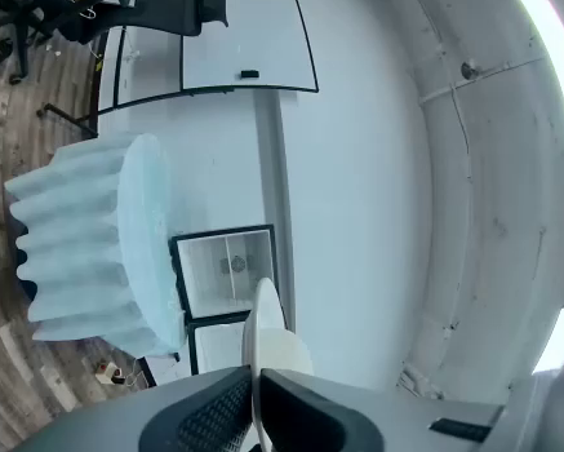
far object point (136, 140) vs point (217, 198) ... Point (217, 198).
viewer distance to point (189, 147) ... 127.4 centimeters.
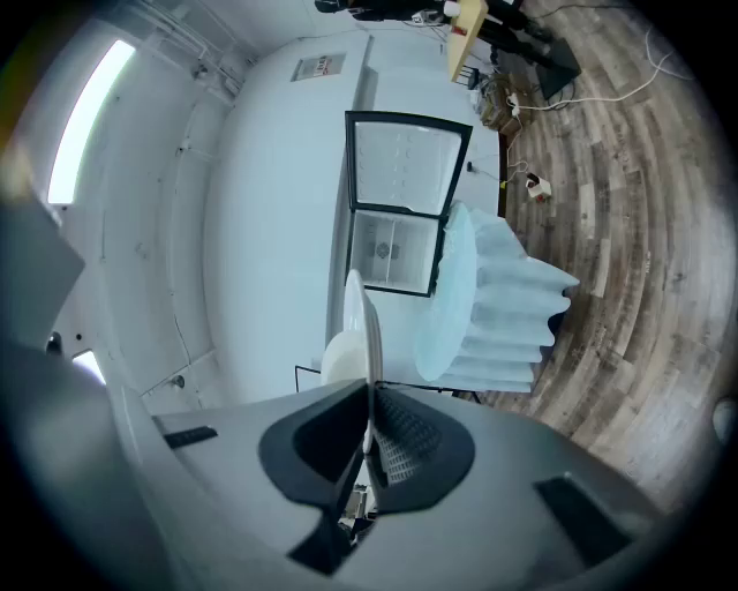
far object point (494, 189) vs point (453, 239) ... Point (494, 189).
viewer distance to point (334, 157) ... 116.9 centimeters.
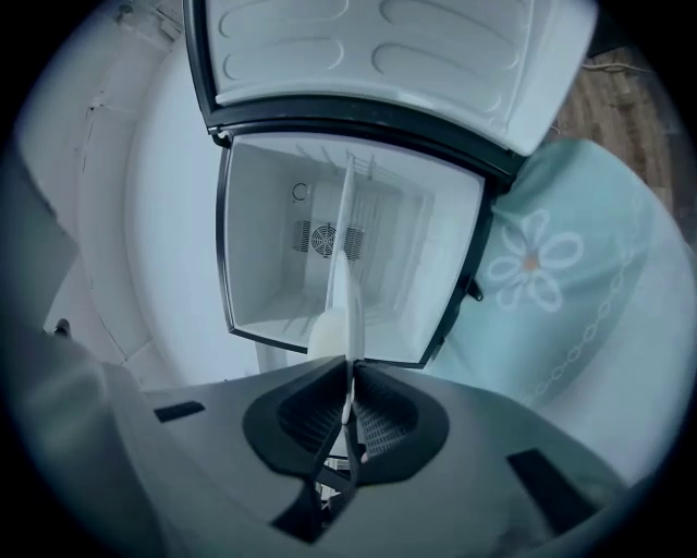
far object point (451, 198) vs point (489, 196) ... Point (451, 198).
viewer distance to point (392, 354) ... 31.5 centimeters.
